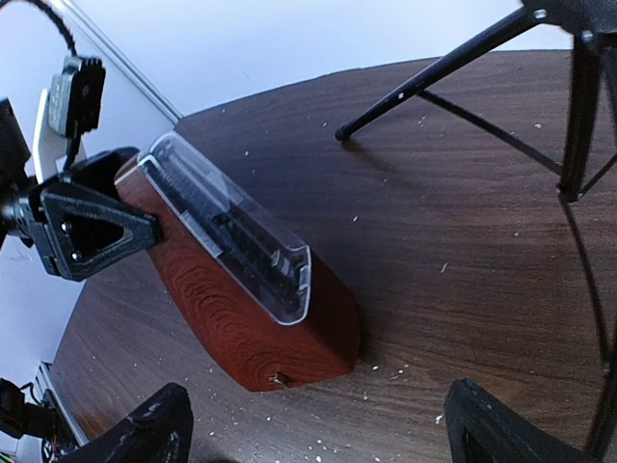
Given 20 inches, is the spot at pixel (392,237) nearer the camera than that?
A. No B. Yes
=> B. Yes
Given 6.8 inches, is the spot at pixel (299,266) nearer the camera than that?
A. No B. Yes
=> A. No
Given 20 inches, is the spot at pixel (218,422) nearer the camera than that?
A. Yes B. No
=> A. Yes
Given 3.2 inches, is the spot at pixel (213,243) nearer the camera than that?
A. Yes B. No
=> B. No
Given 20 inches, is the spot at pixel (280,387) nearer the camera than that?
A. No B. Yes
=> B. Yes
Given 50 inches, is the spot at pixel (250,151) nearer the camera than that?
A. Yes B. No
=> A. Yes
